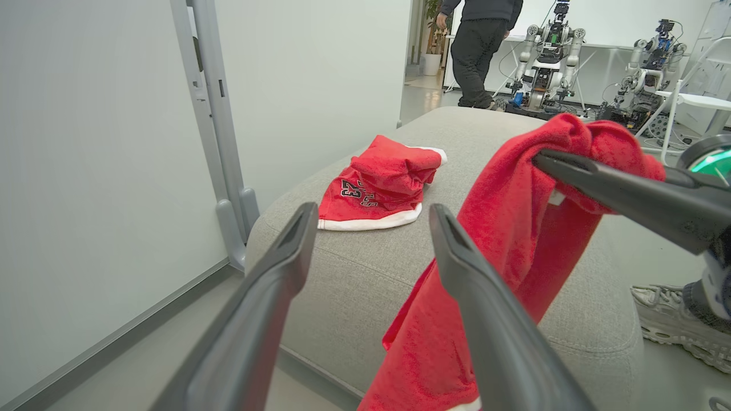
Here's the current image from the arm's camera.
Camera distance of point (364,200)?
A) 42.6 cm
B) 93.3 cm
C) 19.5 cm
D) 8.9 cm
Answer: A
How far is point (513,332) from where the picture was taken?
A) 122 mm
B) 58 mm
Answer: B
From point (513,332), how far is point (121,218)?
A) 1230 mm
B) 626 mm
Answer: B
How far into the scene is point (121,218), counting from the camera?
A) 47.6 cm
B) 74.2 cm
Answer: A
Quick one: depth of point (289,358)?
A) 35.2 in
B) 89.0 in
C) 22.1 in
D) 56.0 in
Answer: C
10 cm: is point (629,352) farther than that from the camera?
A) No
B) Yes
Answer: B
